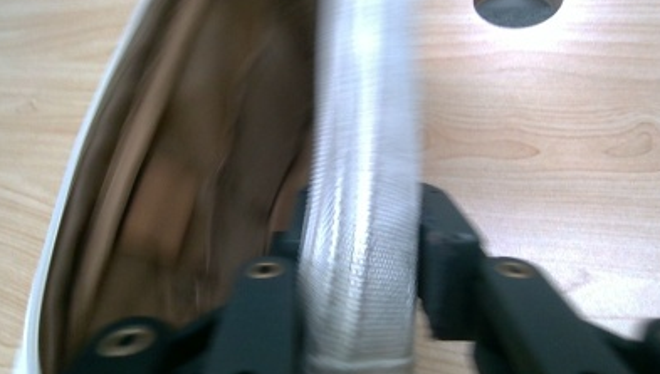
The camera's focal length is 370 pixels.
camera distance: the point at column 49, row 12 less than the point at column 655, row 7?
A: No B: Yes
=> A: No
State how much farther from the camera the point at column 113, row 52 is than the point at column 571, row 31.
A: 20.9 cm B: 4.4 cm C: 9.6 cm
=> C: 9.6 cm
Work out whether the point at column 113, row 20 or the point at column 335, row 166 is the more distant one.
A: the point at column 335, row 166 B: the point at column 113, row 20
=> B: the point at column 113, row 20
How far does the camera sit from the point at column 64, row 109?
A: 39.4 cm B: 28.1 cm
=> B: 28.1 cm
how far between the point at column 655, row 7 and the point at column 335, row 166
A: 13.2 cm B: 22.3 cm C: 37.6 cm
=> B: 22.3 cm
